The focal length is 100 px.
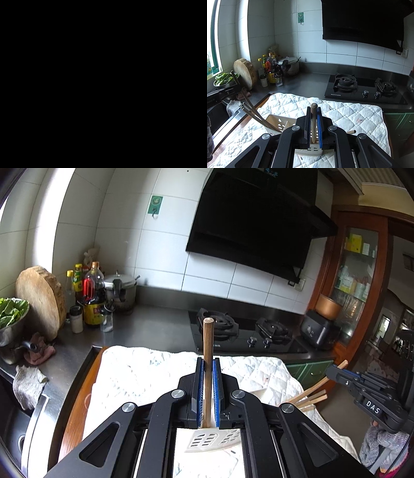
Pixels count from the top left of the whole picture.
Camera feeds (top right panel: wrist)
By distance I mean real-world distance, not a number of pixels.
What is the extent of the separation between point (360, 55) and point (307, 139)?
1.028 metres

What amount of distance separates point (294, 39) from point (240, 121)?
97.4cm

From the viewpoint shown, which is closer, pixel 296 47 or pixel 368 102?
pixel 368 102

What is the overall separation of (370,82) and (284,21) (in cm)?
118.7

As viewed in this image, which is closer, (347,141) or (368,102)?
(347,141)

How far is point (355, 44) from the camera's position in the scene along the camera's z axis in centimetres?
85.3

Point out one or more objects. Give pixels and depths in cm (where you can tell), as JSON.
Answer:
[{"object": "pot", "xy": [289, 65], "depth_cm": 90.6}, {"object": "white quilted cloth", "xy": [343, 116], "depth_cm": 45.9}, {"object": "gas hob", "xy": [364, 89]}]

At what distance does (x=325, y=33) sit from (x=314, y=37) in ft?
0.514

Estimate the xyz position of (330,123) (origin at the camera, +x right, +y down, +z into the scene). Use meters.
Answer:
(0.021, 0.042, 0.096)

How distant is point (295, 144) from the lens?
68 millimetres

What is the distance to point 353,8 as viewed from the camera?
61.8 centimetres

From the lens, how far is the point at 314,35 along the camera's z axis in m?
0.942

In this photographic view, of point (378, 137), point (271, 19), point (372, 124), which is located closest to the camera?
point (378, 137)

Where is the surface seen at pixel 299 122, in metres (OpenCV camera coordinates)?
(-0.012, 0.041, 0.096)

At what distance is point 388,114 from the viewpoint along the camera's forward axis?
49.7cm

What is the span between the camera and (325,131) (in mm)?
82

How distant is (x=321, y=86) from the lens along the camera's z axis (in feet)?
2.646

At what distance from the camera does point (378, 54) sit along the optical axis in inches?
31.71
